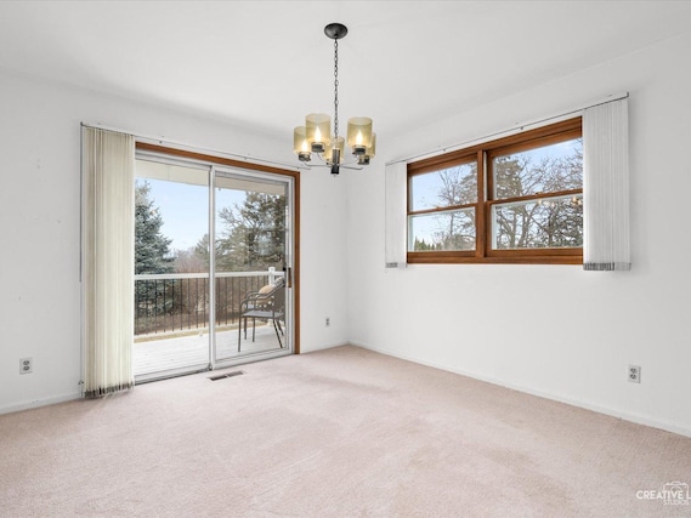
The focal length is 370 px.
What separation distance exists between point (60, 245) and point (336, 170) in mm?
2406

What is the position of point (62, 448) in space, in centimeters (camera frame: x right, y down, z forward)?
(-174, 116, 226)

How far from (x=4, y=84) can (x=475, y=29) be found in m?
3.47

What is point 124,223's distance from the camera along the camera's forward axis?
327cm

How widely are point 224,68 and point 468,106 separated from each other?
2.25m

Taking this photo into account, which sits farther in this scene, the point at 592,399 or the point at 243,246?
the point at 243,246

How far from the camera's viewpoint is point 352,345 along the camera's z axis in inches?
199

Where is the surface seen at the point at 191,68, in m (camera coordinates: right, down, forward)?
(-1.18, -1.45, 2.83)

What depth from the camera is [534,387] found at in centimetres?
324

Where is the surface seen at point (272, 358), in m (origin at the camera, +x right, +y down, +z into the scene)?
(-0.87, 1.18, 4.43)

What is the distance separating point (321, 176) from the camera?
4862mm

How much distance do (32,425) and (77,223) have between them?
1.56m

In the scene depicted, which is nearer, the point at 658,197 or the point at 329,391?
the point at 658,197

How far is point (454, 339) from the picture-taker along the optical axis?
3.86 meters

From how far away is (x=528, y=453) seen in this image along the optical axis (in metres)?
2.24

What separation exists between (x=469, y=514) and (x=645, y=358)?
186 cm

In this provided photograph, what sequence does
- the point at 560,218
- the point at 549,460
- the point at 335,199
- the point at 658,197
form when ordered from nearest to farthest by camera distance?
the point at 549,460, the point at 658,197, the point at 560,218, the point at 335,199

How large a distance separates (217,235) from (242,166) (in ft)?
2.72

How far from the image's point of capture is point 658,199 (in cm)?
259

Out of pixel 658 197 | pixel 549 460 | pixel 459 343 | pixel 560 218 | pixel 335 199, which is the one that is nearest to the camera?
pixel 549 460

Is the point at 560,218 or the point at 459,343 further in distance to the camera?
the point at 459,343

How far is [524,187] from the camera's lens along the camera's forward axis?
342 cm

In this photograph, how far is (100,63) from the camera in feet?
9.01
